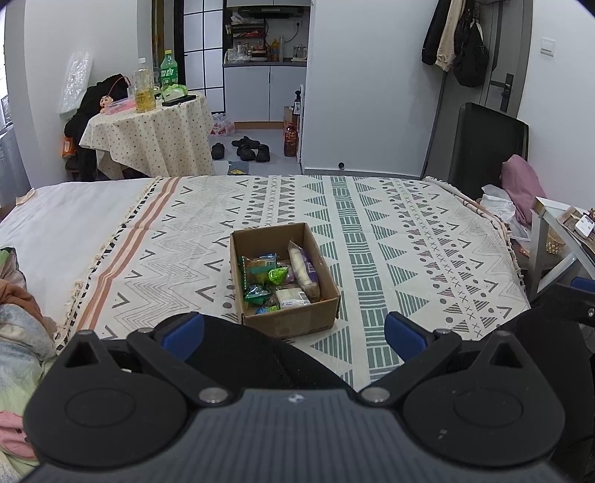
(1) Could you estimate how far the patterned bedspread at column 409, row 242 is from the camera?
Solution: Roughly 67.4 centimetres from the viewpoint.
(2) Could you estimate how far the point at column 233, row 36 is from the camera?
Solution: Roughly 239.8 centimetres from the viewpoint.
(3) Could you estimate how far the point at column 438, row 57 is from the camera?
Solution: Roughly 112.5 centimetres from the viewpoint.
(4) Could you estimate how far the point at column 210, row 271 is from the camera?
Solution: Roughly 56.6 centimetres from the viewpoint.
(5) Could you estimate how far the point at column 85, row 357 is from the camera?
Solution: Roughly 6.9 centimetres from the viewpoint.
